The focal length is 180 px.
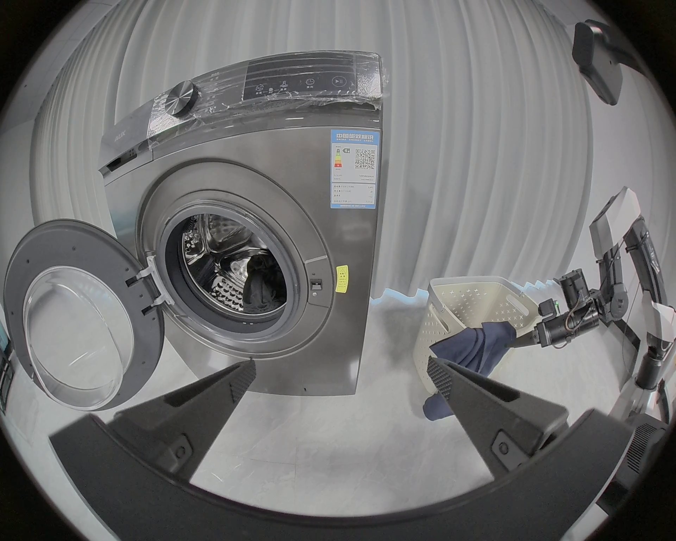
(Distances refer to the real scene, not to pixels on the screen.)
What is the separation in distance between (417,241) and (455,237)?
0.213m

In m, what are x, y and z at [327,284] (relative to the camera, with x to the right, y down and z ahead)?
(-0.017, 0.026, 0.326)

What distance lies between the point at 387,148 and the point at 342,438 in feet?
3.439

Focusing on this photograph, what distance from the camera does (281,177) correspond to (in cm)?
23.5

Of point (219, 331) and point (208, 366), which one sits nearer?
point (219, 331)

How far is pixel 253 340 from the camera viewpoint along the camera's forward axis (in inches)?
15.83

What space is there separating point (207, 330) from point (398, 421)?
24.55 inches

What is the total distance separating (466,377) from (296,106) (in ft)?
1.012

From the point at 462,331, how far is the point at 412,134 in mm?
826

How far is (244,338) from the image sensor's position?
39.7 cm

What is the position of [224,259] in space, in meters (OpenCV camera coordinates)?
(-0.429, -0.041, 0.627)

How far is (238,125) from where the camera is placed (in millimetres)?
192

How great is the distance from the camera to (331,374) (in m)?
0.464

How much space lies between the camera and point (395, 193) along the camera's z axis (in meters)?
0.784

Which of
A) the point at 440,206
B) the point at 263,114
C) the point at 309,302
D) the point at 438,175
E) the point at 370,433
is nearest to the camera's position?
the point at 263,114

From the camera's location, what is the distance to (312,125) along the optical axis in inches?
7.90

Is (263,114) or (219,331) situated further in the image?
(219,331)

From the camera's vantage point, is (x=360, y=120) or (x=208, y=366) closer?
(x=360, y=120)

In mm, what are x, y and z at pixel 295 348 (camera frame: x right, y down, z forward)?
(-99, 187, 410)

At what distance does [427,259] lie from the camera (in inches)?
36.33

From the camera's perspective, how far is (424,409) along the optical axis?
437 millimetres

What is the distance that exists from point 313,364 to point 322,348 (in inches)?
3.03

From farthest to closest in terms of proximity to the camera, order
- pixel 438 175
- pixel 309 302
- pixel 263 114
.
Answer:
1. pixel 438 175
2. pixel 309 302
3. pixel 263 114
